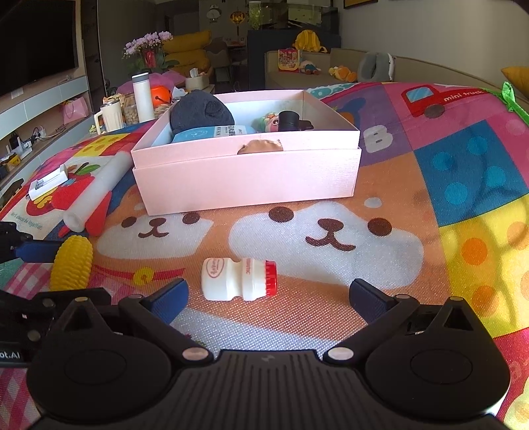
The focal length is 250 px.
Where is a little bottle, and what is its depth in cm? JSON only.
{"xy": [250, 279], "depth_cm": 13.3}
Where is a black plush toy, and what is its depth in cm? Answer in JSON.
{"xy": [199, 108], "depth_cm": 26.2}
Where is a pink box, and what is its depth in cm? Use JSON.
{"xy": [195, 175], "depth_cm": 19.4}
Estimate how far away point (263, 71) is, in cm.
218.6
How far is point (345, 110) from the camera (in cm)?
33.9
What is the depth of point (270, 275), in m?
0.136
